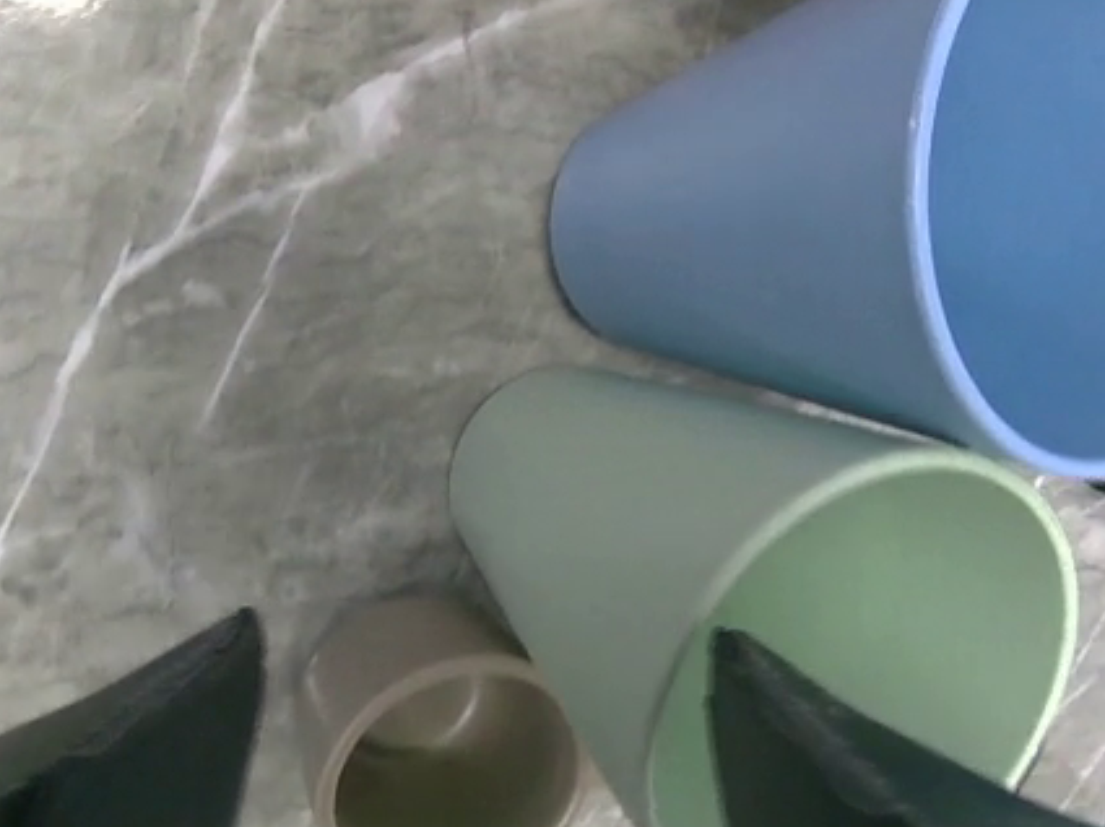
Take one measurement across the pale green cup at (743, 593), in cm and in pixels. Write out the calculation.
Real size ≈ 7.8 cm
Endpoints: (559, 698), (982, 458)
Size in the image = √((982 − 559)² + (698 − 458)²) = 486 px
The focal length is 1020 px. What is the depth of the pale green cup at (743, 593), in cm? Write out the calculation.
Distance = focal length × real size ÷ size in the image = 1020 × 7.8 ÷ 486 = 16.4 cm
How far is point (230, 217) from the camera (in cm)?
22.1
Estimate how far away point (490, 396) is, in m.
0.259
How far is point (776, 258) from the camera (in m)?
0.159
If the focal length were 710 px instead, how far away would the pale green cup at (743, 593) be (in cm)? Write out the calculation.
Distance = focal length × real size ÷ size in the image = 710 × 7.8 ÷ 486 = 11.4 cm
